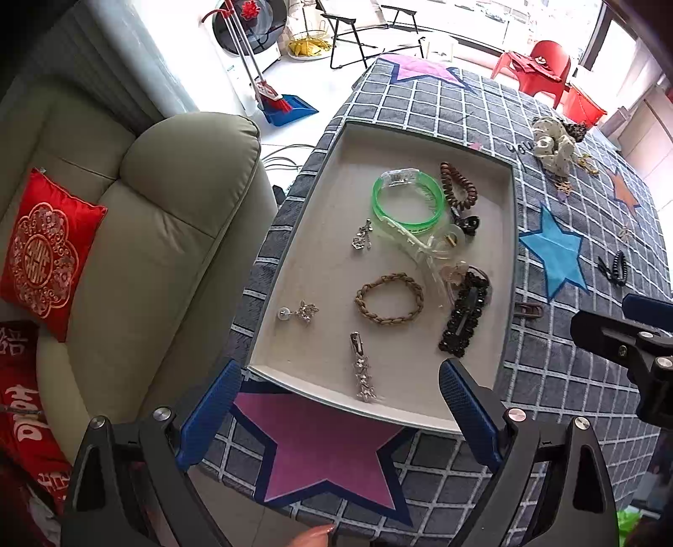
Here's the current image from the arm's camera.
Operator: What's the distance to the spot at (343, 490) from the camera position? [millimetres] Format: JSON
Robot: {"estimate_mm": 195}
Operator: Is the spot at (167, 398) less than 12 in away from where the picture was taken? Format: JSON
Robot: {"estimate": false}
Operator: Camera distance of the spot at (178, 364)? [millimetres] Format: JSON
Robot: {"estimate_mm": 490}
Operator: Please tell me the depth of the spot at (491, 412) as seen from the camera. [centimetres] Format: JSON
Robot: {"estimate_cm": 6.9}
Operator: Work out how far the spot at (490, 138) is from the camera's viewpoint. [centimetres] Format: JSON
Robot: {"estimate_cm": 29.0}
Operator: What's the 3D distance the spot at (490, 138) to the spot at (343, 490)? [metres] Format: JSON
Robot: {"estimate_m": 0.480}
